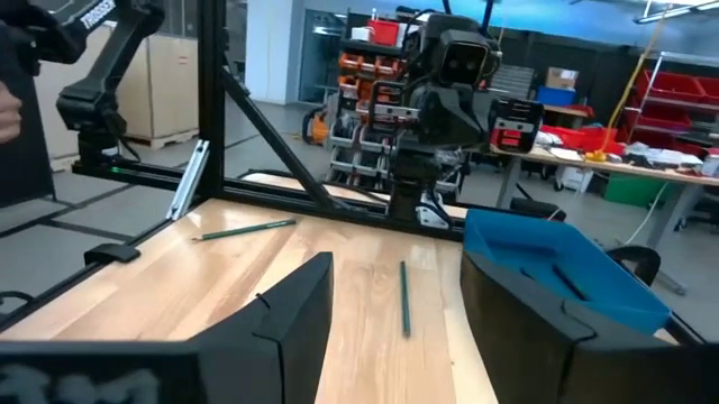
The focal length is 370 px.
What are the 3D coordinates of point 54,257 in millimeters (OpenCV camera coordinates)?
(-1535, 267, 1810)

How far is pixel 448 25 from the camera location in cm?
41.3

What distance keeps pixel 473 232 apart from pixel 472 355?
0.212m

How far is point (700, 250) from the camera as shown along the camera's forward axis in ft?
9.790

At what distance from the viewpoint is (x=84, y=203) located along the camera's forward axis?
2.384m

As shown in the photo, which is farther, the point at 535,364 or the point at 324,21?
the point at 324,21

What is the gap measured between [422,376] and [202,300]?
9.82 inches

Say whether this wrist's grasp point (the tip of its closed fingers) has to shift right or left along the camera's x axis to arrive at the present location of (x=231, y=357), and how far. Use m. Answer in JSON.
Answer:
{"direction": "left", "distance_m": 0.026}

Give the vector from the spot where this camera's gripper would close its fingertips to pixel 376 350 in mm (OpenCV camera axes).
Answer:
(6, 131, 262)

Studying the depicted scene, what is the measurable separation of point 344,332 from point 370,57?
6.718ft

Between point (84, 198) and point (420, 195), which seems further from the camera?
point (84, 198)

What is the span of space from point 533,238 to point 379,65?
5.763 feet

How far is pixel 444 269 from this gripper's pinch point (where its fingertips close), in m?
0.456

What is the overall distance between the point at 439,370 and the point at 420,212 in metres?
0.355

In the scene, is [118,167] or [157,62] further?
[157,62]

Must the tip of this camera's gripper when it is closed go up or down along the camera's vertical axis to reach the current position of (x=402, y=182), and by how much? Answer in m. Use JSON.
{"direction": "up", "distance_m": 0.057}

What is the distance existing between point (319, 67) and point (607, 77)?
3449mm

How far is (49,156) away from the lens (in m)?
2.554

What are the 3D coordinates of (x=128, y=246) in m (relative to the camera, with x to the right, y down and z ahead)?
(-0.306, 0.056, 0.477)

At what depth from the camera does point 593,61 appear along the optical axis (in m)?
3.683

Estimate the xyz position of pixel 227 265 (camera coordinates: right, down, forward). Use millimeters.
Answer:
(-174, 80, 474)

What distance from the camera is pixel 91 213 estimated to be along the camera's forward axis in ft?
7.448

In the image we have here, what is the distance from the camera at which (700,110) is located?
353.7 centimetres

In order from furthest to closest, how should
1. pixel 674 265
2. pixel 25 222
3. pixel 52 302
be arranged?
1. pixel 674 265
2. pixel 25 222
3. pixel 52 302

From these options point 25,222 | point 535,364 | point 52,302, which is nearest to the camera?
point 535,364

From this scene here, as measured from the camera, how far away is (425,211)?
2.247ft

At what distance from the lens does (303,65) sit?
5143 mm
